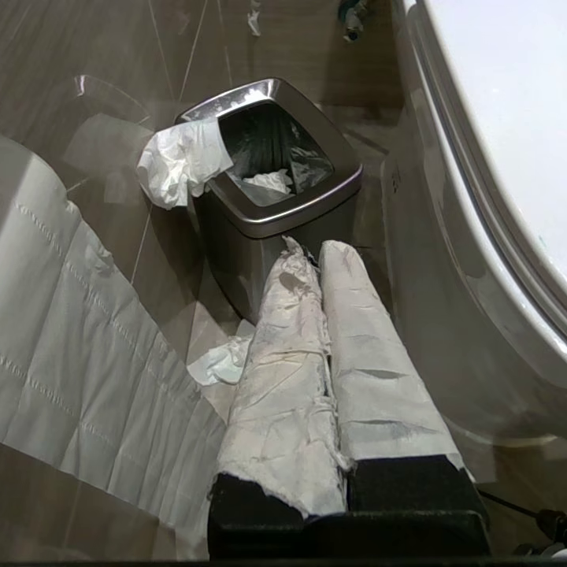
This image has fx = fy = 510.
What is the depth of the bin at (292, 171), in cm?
64.6
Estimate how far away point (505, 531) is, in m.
0.646
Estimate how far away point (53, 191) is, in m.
0.202
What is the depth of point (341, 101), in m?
1.077
